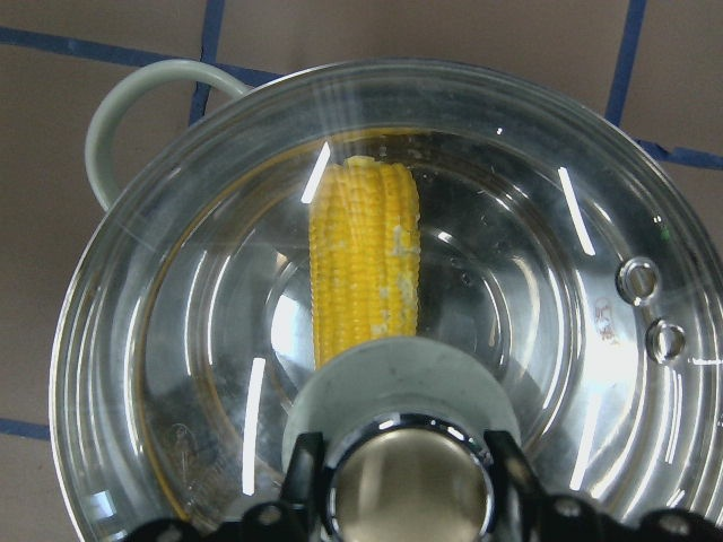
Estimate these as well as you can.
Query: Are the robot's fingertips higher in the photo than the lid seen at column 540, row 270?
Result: no
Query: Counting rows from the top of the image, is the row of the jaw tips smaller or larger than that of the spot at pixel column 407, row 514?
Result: smaller
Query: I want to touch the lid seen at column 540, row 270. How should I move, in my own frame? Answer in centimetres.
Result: right: 7.5 cm, up: 4.7 cm, forward: 10.5 cm
